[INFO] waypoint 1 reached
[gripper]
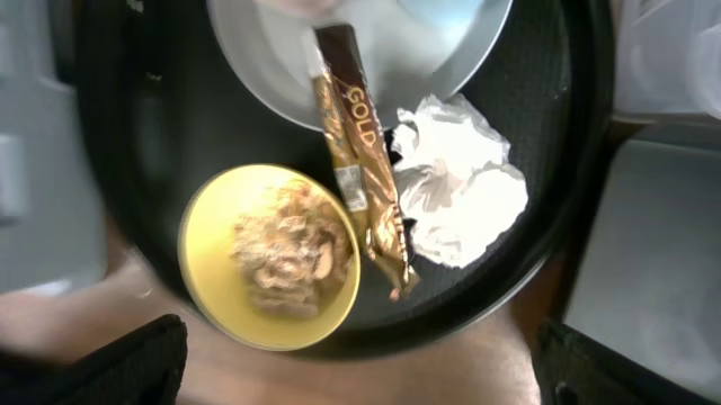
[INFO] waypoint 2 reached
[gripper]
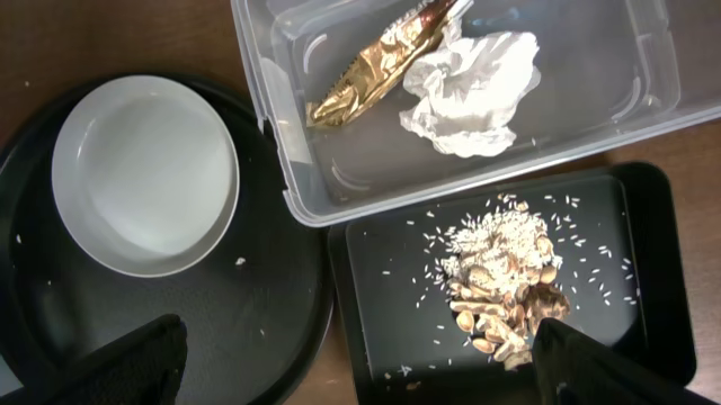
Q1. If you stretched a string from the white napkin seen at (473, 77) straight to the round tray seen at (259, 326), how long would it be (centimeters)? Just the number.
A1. 29.3

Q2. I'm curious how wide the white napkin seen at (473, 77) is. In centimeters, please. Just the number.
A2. 9.3

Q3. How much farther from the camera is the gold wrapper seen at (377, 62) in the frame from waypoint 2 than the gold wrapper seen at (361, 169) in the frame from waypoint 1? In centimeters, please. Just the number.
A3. 8.8

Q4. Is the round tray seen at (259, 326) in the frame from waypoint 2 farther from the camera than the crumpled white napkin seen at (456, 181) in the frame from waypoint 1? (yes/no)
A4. Yes.

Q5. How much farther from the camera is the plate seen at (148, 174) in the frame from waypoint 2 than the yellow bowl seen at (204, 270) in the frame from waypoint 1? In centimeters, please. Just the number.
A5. 9.9

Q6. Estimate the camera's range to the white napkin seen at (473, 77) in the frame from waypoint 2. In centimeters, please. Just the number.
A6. 27.3

